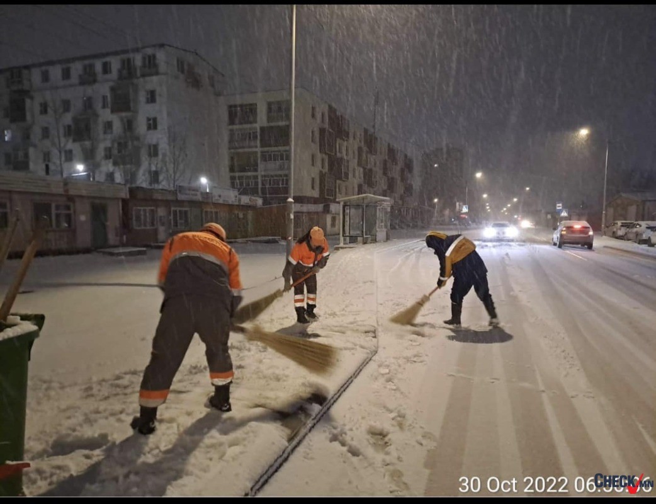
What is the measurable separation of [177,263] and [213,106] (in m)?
46.2

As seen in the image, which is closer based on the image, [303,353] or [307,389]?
[307,389]

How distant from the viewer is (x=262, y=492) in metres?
2.54

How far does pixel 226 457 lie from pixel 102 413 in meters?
1.32

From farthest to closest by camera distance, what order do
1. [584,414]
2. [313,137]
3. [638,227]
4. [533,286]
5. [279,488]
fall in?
[313,137] → [638,227] → [533,286] → [584,414] → [279,488]

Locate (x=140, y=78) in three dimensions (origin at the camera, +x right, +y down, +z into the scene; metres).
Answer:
(-18.45, -17.09, 41.03)

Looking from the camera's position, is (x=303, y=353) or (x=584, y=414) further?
(x=303, y=353)

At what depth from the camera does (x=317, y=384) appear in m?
4.05

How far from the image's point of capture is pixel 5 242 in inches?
96.1

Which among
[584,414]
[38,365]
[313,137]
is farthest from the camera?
[313,137]

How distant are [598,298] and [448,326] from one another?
4.32 meters

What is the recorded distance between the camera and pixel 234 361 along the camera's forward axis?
4.65 metres

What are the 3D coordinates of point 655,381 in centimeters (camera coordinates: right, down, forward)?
(331, 131, 421)

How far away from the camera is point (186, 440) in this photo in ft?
9.83

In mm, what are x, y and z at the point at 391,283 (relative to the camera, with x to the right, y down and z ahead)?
(1624, 792, 10586)

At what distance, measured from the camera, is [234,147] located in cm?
4391

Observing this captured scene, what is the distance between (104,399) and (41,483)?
121 cm

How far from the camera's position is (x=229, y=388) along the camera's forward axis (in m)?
3.48

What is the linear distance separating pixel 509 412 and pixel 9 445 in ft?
11.7

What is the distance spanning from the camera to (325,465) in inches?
110

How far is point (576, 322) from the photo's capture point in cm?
661

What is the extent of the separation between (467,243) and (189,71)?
143 ft

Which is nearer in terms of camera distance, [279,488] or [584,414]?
[279,488]
